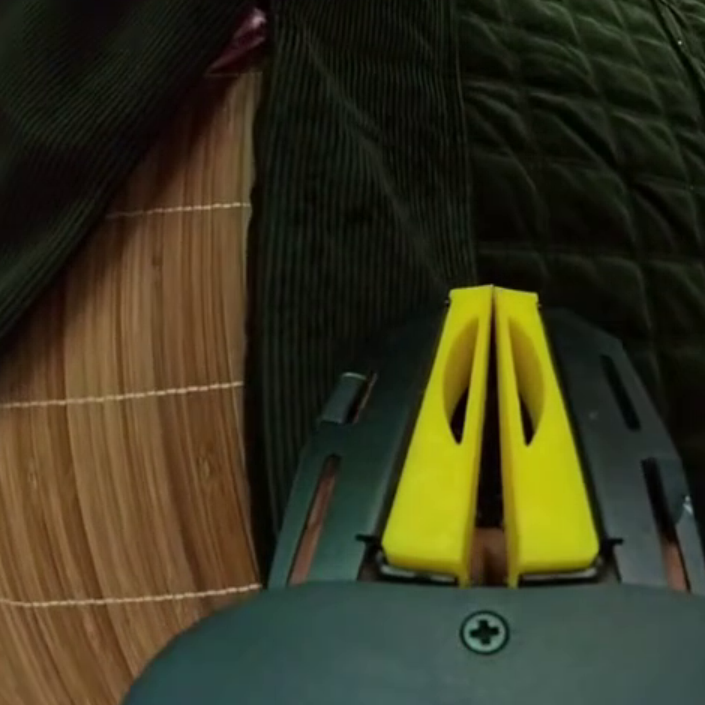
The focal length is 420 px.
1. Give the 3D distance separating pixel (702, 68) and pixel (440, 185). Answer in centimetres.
24.6 centimetres
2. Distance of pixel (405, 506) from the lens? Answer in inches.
2.8 inches
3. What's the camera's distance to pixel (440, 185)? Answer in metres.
0.132 metres
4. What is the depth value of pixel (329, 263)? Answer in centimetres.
11.9 centimetres
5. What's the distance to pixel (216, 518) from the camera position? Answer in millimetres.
120 millimetres
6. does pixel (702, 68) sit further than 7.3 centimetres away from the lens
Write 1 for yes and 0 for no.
1
